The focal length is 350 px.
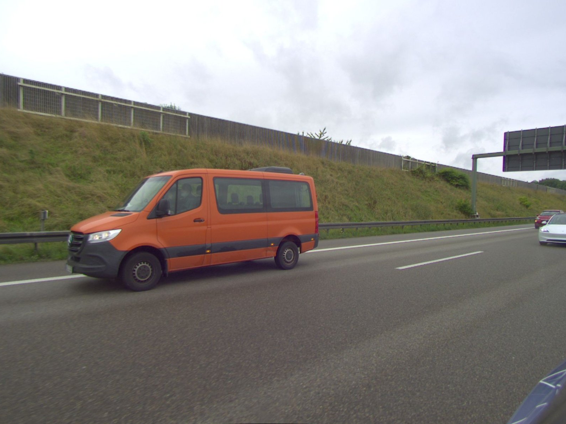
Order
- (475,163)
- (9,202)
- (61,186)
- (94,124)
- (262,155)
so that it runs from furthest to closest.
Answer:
(475,163), (262,155), (94,124), (61,186), (9,202)

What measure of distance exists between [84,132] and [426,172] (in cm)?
4217

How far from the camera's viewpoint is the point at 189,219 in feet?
22.5

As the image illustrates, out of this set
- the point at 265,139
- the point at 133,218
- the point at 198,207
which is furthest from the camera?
the point at 265,139

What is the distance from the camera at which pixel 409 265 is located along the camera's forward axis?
9537 millimetres

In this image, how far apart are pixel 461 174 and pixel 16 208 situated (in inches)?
2132

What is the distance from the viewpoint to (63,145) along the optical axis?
58.8 ft

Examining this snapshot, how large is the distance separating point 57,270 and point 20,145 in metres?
12.2

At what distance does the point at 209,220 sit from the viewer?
716 centimetres

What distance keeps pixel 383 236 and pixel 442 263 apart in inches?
368

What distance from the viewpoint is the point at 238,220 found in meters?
7.62

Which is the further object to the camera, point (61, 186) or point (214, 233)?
point (61, 186)

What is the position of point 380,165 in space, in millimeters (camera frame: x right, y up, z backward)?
(12174, 5557, -44345)

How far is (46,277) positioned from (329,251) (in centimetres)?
834

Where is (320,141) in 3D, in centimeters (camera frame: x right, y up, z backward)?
(387, 704, -3662)

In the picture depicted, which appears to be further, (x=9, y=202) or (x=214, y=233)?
(x=9, y=202)

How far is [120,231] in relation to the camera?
248 inches

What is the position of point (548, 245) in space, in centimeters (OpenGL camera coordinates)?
(1112, -136, -1524)

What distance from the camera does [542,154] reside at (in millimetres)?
37441

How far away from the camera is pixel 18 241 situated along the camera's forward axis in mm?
9587

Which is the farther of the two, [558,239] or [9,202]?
[558,239]

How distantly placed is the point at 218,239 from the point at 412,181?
39.6 m

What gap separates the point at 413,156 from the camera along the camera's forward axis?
49246 millimetres
